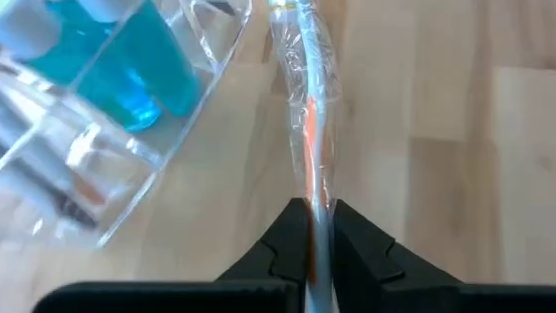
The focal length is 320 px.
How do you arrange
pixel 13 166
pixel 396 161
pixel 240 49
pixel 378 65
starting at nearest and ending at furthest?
1. pixel 13 166
2. pixel 396 161
3. pixel 378 65
4. pixel 240 49

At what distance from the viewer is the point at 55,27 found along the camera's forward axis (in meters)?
0.132

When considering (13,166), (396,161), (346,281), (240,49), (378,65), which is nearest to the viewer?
(346,281)

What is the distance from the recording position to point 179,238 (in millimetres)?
176

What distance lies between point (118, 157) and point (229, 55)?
0.096 metres

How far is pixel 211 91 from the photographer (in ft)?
0.683

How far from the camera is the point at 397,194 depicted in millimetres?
166

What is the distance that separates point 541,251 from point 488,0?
15.4 centimetres

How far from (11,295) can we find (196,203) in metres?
0.113

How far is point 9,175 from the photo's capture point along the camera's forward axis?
5.53 inches

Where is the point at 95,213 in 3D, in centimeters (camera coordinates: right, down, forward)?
(-10.6, 3.3, 18.9)

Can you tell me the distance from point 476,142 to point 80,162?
23.2 centimetres

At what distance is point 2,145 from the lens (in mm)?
137

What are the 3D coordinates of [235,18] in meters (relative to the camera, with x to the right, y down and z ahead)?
(-0.029, -0.096, 0.227)

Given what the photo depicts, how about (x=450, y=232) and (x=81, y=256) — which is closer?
(x=450, y=232)

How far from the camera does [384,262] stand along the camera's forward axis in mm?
64

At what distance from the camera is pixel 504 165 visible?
0.163 meters

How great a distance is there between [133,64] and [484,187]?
18.3 centimetres

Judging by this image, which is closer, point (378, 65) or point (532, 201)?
point (532, 201)

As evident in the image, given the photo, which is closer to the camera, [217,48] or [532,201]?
[532,201]

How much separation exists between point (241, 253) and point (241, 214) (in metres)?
0.020

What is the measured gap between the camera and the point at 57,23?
133mm

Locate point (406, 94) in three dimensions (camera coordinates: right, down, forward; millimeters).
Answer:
(75, -36, 186)
